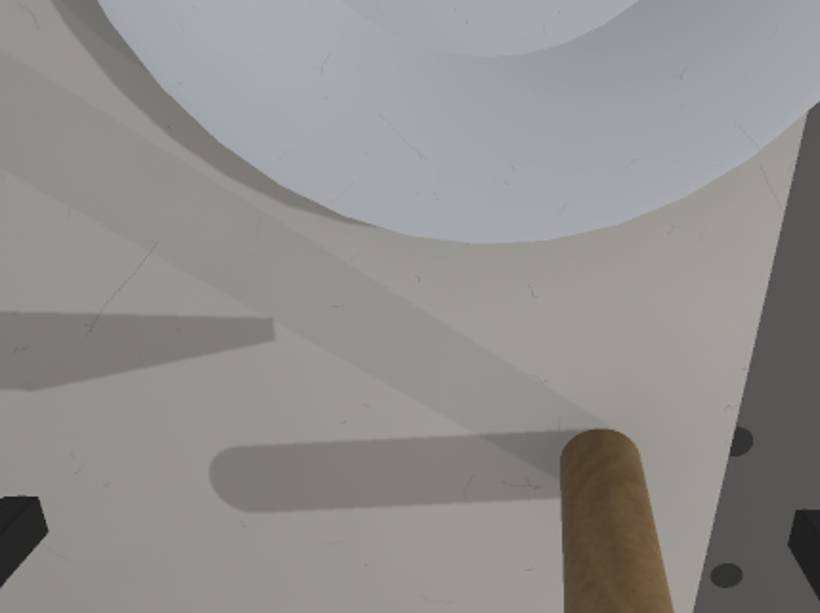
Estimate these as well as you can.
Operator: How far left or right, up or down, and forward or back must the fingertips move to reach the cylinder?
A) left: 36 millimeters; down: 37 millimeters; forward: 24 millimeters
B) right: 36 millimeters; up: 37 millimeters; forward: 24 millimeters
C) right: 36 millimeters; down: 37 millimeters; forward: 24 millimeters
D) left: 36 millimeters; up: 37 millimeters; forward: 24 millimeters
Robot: C) right: 36 millimeters; down: 37 millimeters; forward: 24 millimeters
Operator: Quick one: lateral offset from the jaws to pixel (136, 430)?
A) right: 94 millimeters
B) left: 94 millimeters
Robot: B) left: 94 millimeters
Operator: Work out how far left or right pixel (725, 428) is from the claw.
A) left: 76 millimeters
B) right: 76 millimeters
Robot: B) right: 76 millimeters
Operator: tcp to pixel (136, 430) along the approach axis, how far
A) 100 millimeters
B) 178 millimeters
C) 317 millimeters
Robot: A) 100 millimeters
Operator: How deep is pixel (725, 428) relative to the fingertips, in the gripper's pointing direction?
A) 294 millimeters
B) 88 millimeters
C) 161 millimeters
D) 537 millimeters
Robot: B) 88 millimeters
